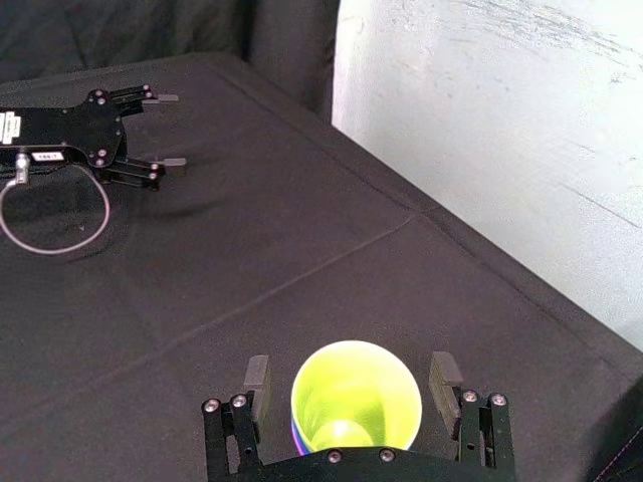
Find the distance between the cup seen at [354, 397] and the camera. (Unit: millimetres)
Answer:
It's about 237 millimetres away.
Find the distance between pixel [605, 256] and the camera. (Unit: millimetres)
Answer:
It's about 584 millimetres away.
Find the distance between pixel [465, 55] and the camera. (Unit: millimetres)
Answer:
It's about 663 millimetres away.
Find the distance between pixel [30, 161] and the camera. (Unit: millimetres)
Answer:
It's about 329 millimetres away.
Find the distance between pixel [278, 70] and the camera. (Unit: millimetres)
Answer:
It's about 826 millimetres away.
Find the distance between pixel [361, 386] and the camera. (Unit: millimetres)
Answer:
It's about 231 millimetres away.
